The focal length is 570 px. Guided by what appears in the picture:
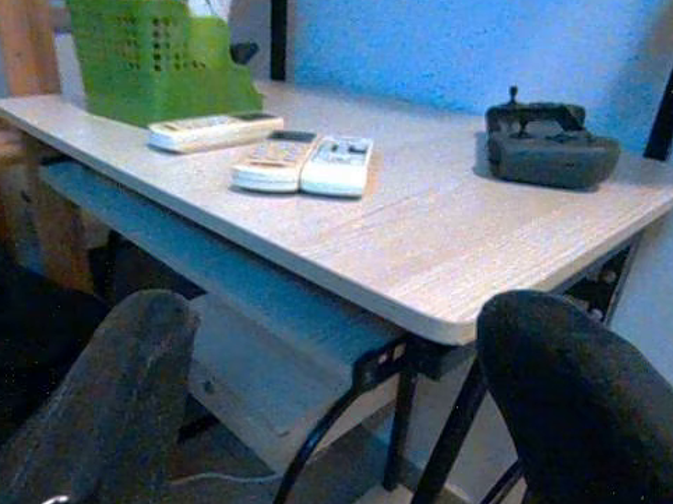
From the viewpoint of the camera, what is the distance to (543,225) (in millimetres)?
370

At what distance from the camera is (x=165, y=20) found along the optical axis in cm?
50.5

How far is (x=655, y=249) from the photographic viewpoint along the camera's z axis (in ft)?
1.918

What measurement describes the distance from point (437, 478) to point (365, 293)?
227mm

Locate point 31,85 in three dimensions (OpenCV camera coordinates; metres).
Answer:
(-0.374, -0.204, 0.662)

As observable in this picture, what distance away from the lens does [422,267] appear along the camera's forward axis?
304mm

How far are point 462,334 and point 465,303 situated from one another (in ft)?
0.063

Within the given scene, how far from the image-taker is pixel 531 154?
1.408ft

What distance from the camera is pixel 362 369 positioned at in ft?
1.072

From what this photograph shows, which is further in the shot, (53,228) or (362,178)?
(53,228)

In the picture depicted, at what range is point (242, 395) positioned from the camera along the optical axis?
2.304ft

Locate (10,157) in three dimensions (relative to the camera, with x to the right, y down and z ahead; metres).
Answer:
(-0.411, -0.120, 0.678)

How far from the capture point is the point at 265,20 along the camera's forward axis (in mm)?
853

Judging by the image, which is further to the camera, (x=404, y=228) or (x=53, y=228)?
(x=53, y=228)

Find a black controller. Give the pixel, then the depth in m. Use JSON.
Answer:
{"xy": [552, 144], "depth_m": 0.427}

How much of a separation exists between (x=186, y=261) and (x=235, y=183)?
0.085m

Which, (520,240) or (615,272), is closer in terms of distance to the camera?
(520,240)

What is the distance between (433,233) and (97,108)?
0.416 metres
